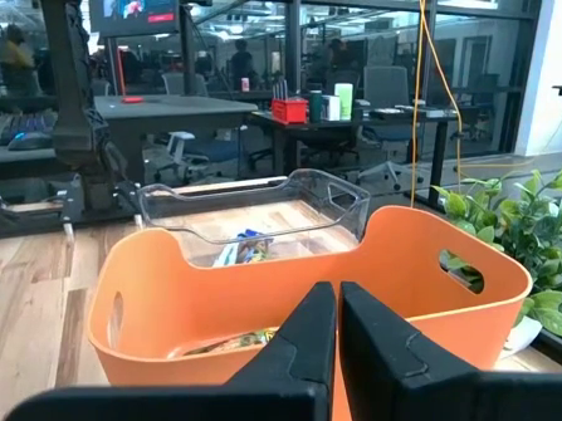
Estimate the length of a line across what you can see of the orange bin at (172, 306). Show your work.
Actual size ≈ 27.4 cm
Opposite edges: (92, 306), (531, 282)
Apparent size = √((531 − 92)² + (306 − 282)²) = 440 px
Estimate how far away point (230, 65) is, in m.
3.617
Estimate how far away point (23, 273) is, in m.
0.537
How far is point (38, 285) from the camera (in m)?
0.502
